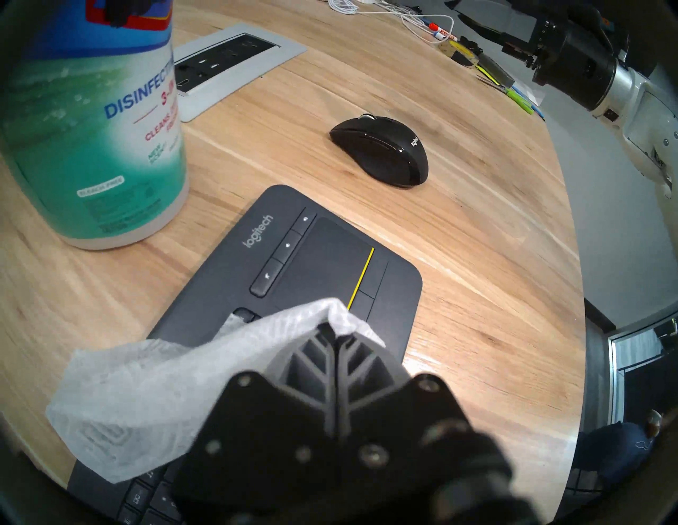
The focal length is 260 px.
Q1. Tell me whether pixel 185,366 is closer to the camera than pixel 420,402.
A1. No

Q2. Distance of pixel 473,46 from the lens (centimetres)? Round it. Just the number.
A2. 60

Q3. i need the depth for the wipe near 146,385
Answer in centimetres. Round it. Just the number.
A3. 11

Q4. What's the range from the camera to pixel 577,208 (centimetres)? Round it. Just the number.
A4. 104

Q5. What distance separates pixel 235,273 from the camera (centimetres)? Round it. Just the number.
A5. 15

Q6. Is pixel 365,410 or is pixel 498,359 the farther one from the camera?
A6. pixel 498,359

